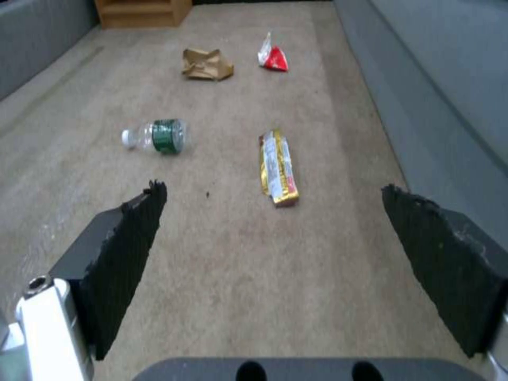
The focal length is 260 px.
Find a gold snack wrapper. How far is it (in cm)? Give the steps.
Pixel: (275, 170)
Edges: (267, 132), (283, 206)
Size in the image = √((283 − 267)² + (206 − 132)²) = 76 px
Real size ≈ 18.0 cm
Depth = focal length × real size / size in the image = 260 × 18.0 / 76 = 61.6 cm
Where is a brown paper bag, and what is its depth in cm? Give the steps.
Pixel: (209, 65)
Edges: (183, 63), (232, 65)
Size in the image = √((232 − 183)² + (65 − 63)²) = 49 px
Real size ≈ 17.0 cm
Depth = focal length × real size / size in the image = 260 × 17.0 / 49 = 90.2 cm
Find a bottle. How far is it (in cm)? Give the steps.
Pixel: (164, 135)
Edges: (121, 136), (186, 136)
Size in the image = 186 − 121 = 65 px
Real size ≈ 16.6 cm
Depth = focal length × real size / size in the image = 260 × 16.6 / 65 = 66.4 cm
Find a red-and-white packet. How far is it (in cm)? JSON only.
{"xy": [270, 56], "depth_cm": 93.1}
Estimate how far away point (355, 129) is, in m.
0.689
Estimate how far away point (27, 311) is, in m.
0.059
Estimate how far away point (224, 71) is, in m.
0.894
